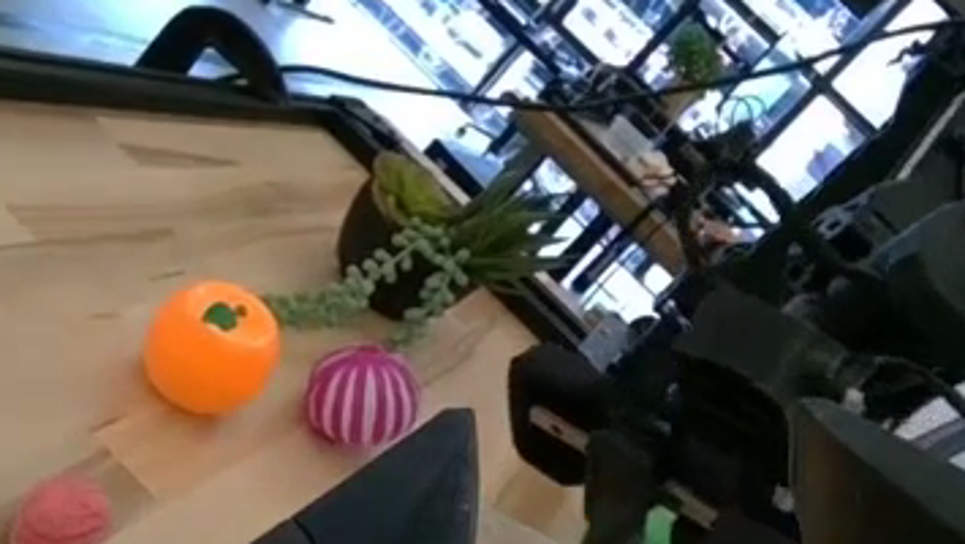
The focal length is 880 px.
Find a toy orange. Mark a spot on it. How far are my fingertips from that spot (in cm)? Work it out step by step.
Where the fingertips would meet: at (630, 444), depth ≈ 11.0 cm
Toy orange: at (210, 349), depth ≈ 34.7 cm
Forward = object depth − fingertip depth = 34.7 − 11.0 = 23.7 cm
Right of the fingertips ≈ -14.3 cm
Down from the fingertips ≈ 0.4 cm
Straight-line distance = √(forward² + right² + down²) = √(23.7² + (-14.3)² + 0.4²) = 27.7 cm
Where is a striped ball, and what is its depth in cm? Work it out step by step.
Location: (362, 393)
Opposite edges: (305, 398), (417, 398)
Span in pixels = 417 − 305 = 112 px
Real span ≈ 5.2 cm
Depth = focal length × real span / span in pixels = 880 × 5.2 / 112 = 40.9 cm
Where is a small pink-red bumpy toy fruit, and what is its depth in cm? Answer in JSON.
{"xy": [61, 526], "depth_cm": 26.1}
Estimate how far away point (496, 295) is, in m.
0.776
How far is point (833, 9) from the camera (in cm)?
412.3
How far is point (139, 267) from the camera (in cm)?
42.2
